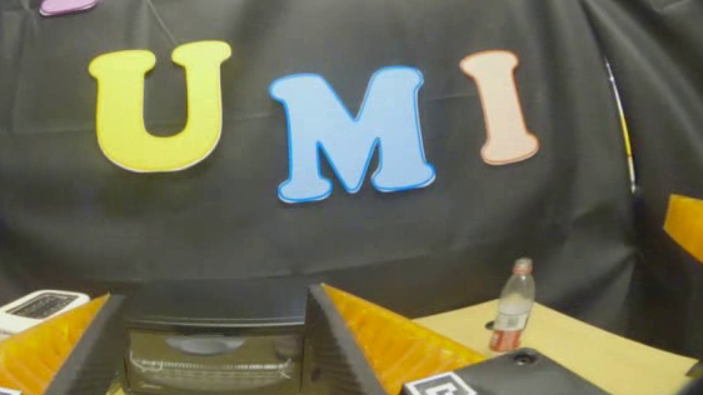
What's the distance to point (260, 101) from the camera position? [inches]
34.3
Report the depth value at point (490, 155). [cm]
96.8
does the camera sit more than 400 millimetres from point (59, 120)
Yes.
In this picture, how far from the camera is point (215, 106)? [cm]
83.6
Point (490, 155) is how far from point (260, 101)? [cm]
58.9
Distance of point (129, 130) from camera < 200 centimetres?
Yes.
